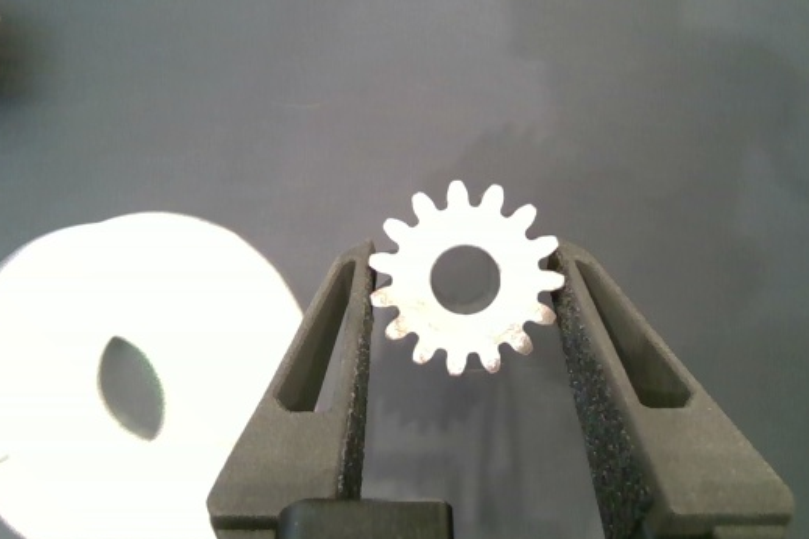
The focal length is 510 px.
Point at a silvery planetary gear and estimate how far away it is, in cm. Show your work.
Location: (466, 225)
Endpoints: (463, 184), (470, 352)
Span in the image = sqrt((470 - 463)^2 + (352 - 184)^2) = 168 px
True span ≈ 3.6 cm
Depth = focal length * true span / span in the image = 510 * 3.6 / 168 = 10.9 cm
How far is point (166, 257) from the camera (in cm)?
20.1
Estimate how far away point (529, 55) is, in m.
0.185
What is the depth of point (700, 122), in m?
0.177
